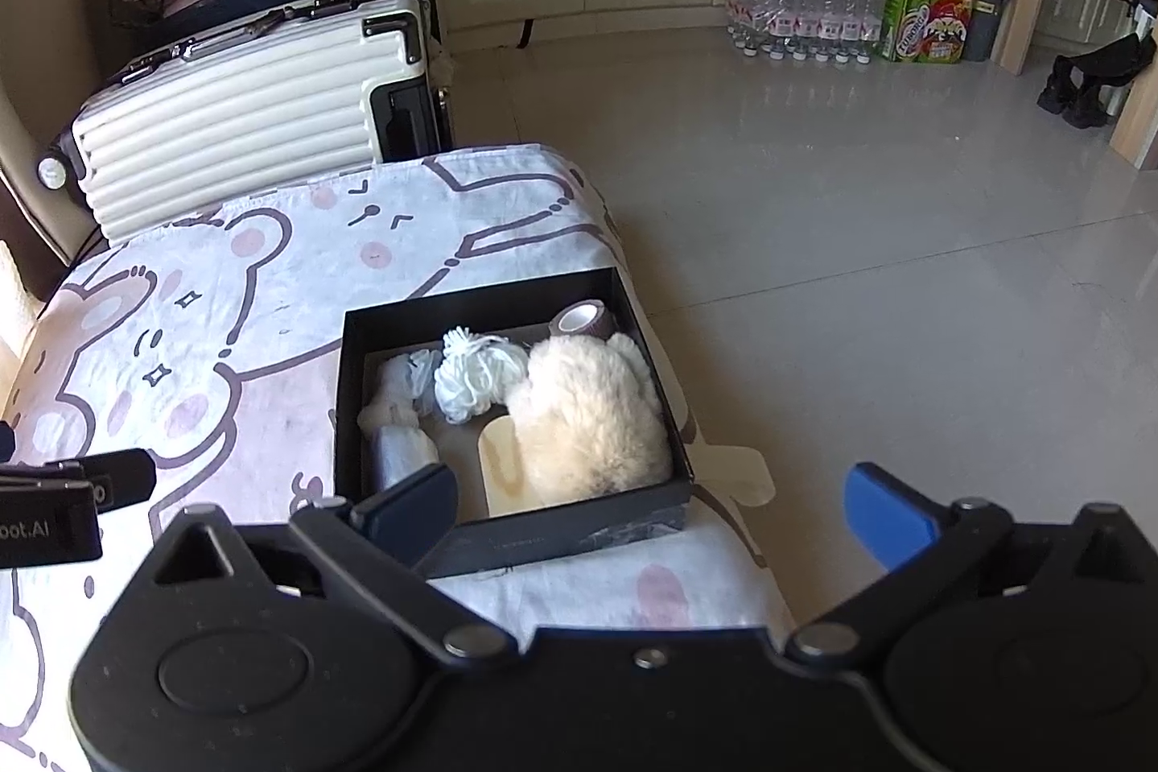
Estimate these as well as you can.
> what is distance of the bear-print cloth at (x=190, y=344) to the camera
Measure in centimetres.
43.7 cm
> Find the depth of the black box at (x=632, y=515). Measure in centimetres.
32.1 cm
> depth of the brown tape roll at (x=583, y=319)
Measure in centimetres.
43.0 cm
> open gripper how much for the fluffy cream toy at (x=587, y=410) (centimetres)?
8.9 cm
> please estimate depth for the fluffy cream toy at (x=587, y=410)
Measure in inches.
12.8 in
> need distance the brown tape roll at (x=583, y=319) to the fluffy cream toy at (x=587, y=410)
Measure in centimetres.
11.6 cm
